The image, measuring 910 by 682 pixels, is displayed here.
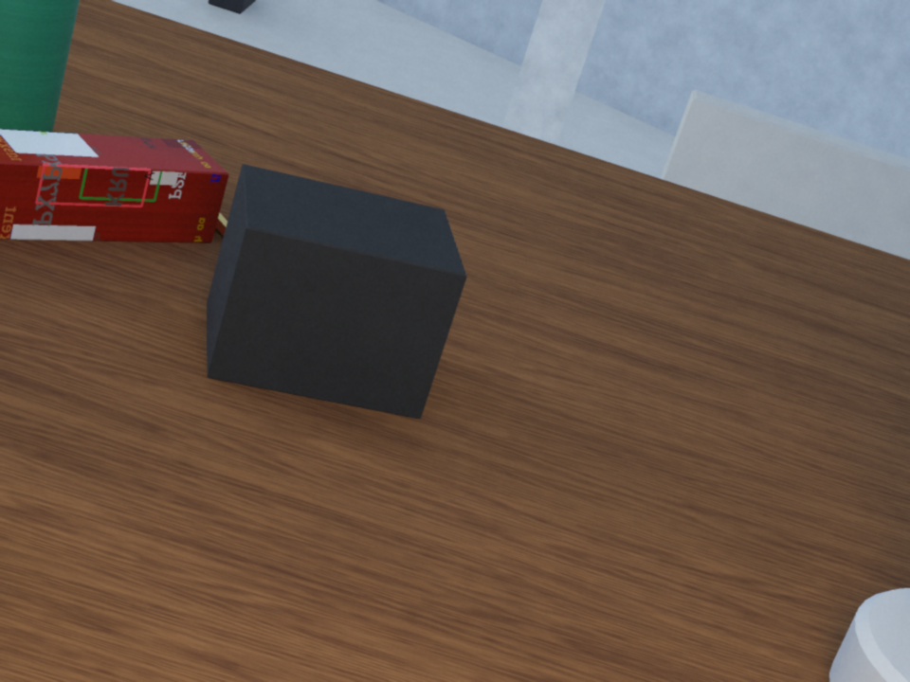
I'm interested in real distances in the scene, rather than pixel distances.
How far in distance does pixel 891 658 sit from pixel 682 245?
0.509m

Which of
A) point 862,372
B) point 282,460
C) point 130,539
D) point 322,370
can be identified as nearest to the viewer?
point 130,539

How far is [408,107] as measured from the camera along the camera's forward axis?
1.207 meters

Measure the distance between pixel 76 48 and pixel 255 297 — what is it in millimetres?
442

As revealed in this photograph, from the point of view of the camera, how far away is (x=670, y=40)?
424.8cm

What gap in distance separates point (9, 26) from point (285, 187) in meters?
0.196

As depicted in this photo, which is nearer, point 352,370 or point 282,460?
point 282,460

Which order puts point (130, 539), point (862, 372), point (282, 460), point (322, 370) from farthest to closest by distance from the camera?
point (862, 372)
point (322, 370)
point (282, 460)
point (130, 539)

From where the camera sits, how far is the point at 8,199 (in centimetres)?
80.7

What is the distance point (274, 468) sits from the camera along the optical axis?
698 millimetres

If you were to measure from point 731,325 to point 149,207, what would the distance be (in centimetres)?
36.0

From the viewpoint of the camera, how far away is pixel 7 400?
0.684 meters

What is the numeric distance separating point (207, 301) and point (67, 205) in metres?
0.086

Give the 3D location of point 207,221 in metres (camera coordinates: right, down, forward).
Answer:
(-0.130, -0.063, 0.877)

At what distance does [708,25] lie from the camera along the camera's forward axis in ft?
13.742

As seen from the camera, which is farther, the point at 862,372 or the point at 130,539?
the point at 862,372

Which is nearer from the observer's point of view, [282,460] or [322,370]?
[282,460]

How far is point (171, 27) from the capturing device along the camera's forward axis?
3.975 ft

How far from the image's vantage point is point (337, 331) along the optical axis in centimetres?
74.9

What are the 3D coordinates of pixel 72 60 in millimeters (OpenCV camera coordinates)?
(-248, -182, 1085)

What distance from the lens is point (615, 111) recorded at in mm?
4349

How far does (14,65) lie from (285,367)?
249 mm

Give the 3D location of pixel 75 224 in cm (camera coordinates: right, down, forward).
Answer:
(-18.9, -5.8, 83.4)
